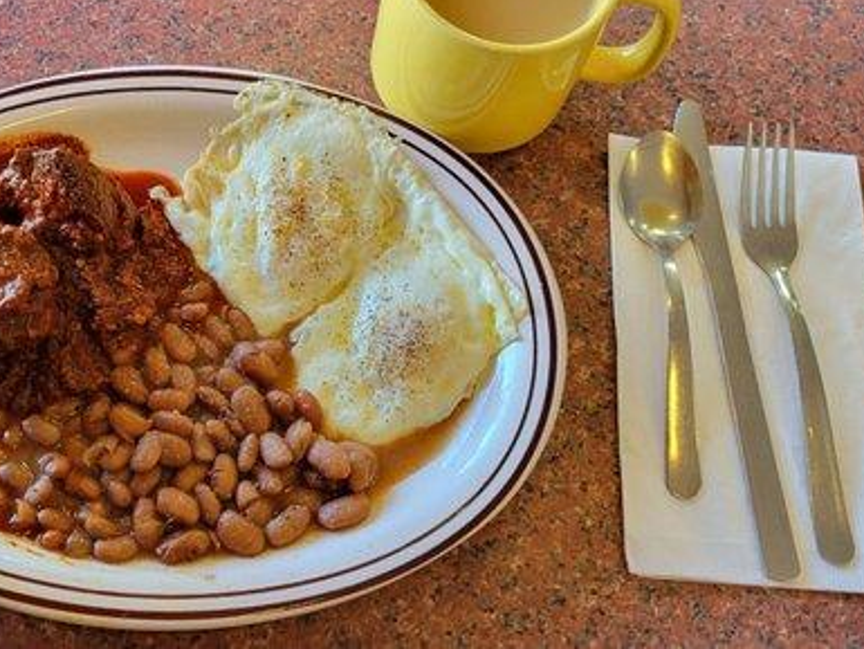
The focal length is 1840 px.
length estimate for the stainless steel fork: 18.3cm
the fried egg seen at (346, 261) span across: 9.0cm
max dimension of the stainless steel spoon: 15.3cm
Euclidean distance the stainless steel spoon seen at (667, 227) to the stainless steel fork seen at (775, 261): 4.7cm
